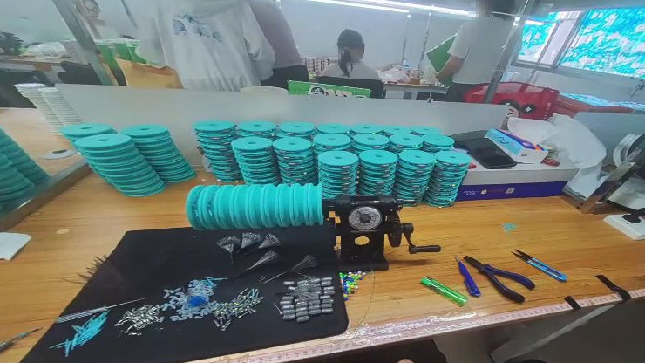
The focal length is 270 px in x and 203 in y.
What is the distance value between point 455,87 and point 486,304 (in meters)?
2.02

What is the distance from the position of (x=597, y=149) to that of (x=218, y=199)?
39.11 inches

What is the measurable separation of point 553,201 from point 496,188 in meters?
0.20

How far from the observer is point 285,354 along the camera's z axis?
1.096 ft

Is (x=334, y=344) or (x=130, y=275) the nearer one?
(x=334, y=344)

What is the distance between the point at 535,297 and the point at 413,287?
0.21 m

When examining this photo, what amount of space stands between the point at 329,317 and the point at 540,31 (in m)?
3.81

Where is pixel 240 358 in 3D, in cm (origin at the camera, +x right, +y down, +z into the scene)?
(-9.8, 28.4, 33.7)

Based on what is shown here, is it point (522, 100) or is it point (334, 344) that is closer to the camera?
point (334, 344)

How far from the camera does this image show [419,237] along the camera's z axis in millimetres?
530

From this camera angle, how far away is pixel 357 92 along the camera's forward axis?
120.9 centimetres

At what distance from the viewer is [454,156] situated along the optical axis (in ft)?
1.86

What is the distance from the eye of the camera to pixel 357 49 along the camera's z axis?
1821mm

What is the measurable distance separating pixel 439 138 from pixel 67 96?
1039 millimetres

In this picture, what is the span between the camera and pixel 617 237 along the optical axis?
0.49 meters

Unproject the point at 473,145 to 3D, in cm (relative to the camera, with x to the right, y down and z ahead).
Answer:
(64.5, -21.0, 108.7)

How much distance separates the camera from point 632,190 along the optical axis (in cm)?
58.9

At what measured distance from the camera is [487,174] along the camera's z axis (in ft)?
1.97

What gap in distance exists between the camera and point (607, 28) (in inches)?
73.62

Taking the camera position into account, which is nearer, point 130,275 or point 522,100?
point 130,275

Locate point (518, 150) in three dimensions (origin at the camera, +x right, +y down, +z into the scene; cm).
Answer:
(47.2, -10.5, 59.2)

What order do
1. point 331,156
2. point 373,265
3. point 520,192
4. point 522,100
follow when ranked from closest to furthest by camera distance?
1. point 373,265
2. point 331,156
3. point 520,192
4. point 522,100

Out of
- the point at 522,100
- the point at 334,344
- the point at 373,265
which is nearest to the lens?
the point at 334,344
